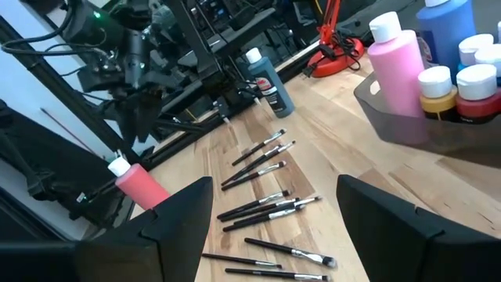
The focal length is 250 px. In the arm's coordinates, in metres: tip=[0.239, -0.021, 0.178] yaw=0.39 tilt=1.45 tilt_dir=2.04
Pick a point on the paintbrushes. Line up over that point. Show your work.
Paintbrushes: at (262, 209)
Where the gripper would land: below the image
Gap right in the image ≈ -0.111 m
Gap up in the image ≈ 0.203 m
Image right, in the arm's axes = (cos(yaw), sin(yaw)) = (cos(0.39), sin(0.39)) = (0.925, 0.380)
Image up, in the arm's axes = (-sin(yaw), cos(yaw)) = (-0.380, 0.925)
Move = gap right × image right + gap up × image up = -0.111 × (0.925, 0.380) + 0.203 × (-0.380, 0.925) = (-0.180, 0.146) m
Goal = tip + move = (0.239, -0.021) + (-0.180, 0.146) = (0.059, 0.125) m
Distance to move = √((-0.180)² + 0.146²) = 0.232 m
Already lined up (within 0.02 m)? 0.232 ≥ 0.02, so no
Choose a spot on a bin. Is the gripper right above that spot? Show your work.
Bin: at (407, 121)
Where the gripper would land: below the image
Gap right in the image ≈ 0.119 m
Gap up in the image ≈ 0.198 m
Image right, in the arm's axes = (cos(yaw), sin(yaw)) = (cos(0.39), sin(0.39)) = (0.925, 0.380)
Image up, in the arm's axes = (-sin(yaw), cos(yaw)) = (-0.380, 0.925)
Move = gap right × image right + gap up × image up = 0.119 × (0.925, 0.380) + 0.198 × (-0.380, 0.925) = (0.035, 0.228) m
Goal = tip + move = (0.239, -0.021) + (0.035, 0.228) = (0.274, 0.207) m
Distance to move = √(0.035² + 0.228²) = 0.231 m
Lined up (within 0.02 m)? 0.231 ≥ 0.02, so no
